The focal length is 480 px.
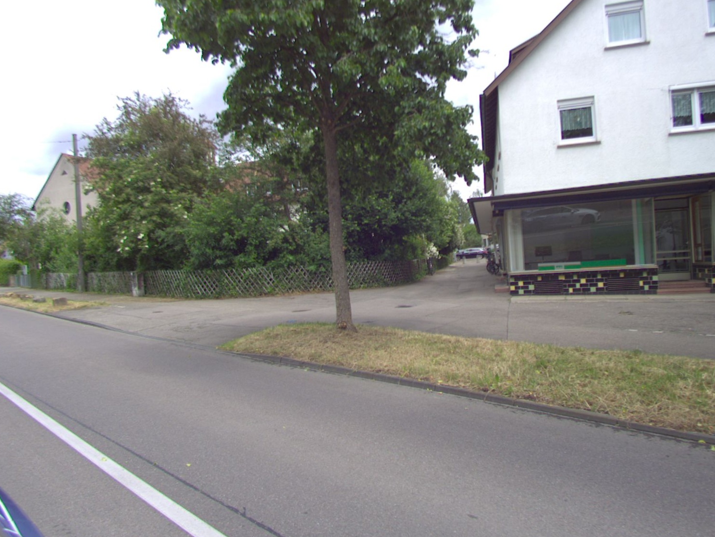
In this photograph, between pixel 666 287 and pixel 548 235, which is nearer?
pixel 666 287

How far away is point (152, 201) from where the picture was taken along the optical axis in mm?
20764

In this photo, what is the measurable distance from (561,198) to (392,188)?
669 cm

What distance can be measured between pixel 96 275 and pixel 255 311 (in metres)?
17.1

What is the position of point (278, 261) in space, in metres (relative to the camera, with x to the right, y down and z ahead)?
(-3.25, -0.29, 19.95)

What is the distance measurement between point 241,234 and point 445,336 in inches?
505

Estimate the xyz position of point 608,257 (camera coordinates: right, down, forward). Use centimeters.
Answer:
(864, -38, 1613)

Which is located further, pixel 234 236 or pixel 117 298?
pixel 117 298

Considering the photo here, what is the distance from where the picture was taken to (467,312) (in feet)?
37.0

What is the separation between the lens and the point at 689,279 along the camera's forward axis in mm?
13520

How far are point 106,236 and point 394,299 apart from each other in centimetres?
1648

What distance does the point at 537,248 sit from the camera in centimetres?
1749

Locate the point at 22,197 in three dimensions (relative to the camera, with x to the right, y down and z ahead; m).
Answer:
(-22.09, -4.56, 32.60)

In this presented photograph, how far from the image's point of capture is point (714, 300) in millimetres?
11083

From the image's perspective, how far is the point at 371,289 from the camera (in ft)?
69.1

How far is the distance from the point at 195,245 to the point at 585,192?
1579 centimetres

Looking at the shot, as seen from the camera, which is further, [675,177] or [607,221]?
[607,221]

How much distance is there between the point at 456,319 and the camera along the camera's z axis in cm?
1025

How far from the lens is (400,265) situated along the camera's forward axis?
2327 cm

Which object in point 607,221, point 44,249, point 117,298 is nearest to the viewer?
point 607,221

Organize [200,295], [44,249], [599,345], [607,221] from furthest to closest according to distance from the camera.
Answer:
[44,249] → [200,295] → [607,221] → [599,345]

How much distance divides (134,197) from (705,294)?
2144 cm

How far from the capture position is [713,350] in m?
6.41
